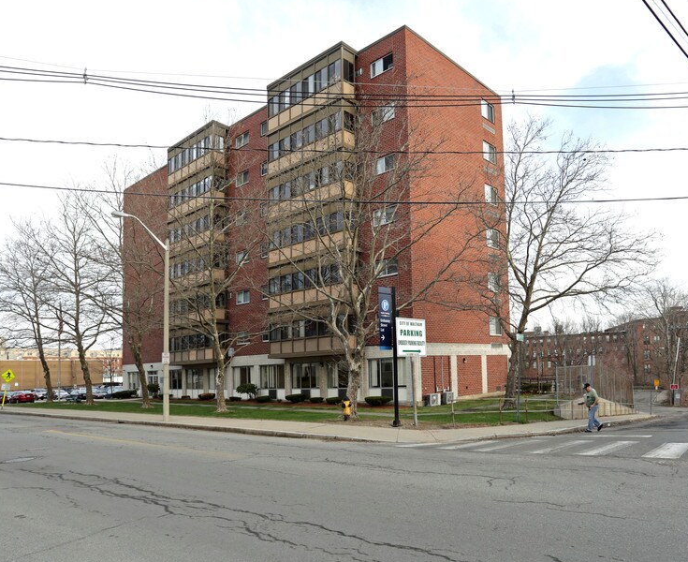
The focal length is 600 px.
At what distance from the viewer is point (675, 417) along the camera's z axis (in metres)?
35.2

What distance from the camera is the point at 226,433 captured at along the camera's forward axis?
21142 mm

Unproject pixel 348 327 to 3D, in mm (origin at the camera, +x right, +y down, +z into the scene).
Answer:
(287, 2688, 35071)

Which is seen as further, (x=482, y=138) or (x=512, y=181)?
(x=482, y=138)

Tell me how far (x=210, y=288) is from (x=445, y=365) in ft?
46.5

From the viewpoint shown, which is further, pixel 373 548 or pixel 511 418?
pixel 511 418

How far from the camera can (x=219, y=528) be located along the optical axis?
701 centimetres

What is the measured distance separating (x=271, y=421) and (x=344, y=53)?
2279 centimetres

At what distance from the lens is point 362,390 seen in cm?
3527

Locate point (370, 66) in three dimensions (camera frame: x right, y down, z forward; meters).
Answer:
(1.60, -13.02, 36.14)

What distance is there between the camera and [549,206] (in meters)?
28.9

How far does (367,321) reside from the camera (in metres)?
33.0

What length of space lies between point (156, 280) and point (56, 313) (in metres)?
9.58

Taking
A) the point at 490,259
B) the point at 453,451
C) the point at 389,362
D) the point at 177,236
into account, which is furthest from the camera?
the point at 177,236

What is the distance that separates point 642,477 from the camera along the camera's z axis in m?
9.89

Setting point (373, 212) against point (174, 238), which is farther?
point (174, 238)

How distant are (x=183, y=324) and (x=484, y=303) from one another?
1963 centimetres

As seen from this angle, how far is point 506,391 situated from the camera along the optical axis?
29.3m

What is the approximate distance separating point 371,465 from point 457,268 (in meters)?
22.3

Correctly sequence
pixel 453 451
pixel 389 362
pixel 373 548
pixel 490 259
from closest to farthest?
1. pixel 373 548
2. pixel 453 451
3. pixel 490 259
4. pixel 389 362

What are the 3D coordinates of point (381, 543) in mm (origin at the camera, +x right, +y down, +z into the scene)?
(387, 2685, 6213)

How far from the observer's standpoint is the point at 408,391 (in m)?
33.7

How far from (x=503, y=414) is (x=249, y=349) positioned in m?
25.0
